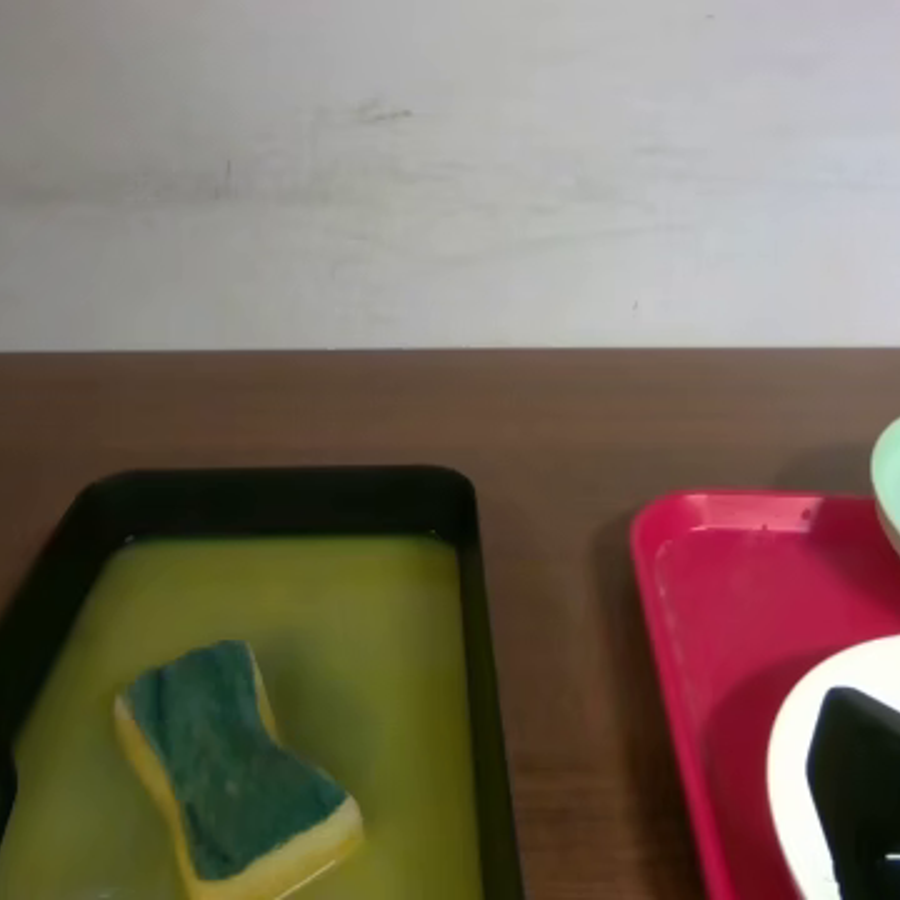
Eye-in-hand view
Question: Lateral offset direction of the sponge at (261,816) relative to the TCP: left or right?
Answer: Left.

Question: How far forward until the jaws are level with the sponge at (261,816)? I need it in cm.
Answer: 10.2 cm.

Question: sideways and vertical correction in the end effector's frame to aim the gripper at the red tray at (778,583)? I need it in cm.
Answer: 16.7 cm right, 14.8 cm down.

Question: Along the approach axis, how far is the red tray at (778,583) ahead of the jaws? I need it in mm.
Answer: 239 mm.

